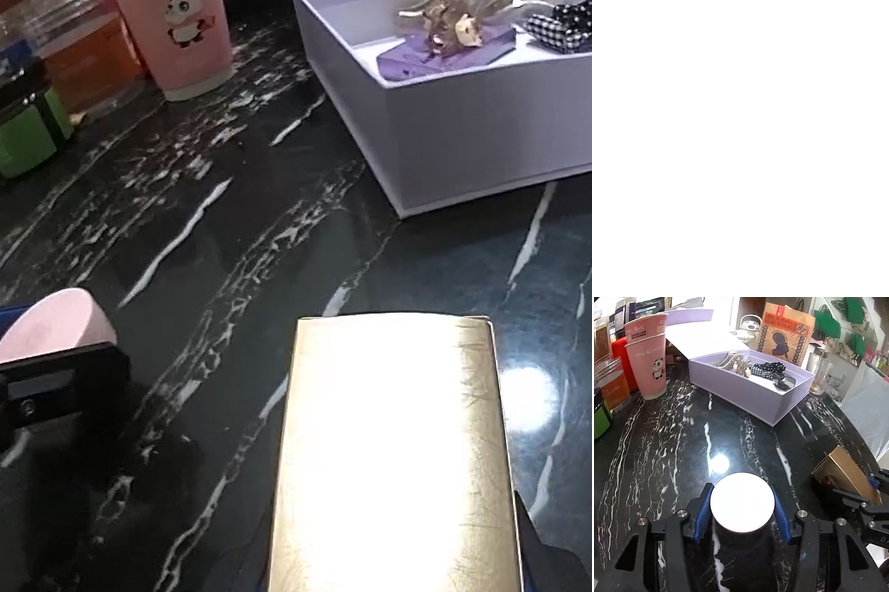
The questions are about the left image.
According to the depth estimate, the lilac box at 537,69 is 174 millimetres from the camera.
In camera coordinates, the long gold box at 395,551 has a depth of 84 millimetres.
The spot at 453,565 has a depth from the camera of 80 millimetres.
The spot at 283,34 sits 445 millimetres from the camera.
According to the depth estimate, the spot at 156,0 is 317 millimetres from the camera.
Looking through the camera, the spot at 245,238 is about 233 millimetres away.
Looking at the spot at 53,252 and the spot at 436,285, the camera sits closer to the spot at 436,285.
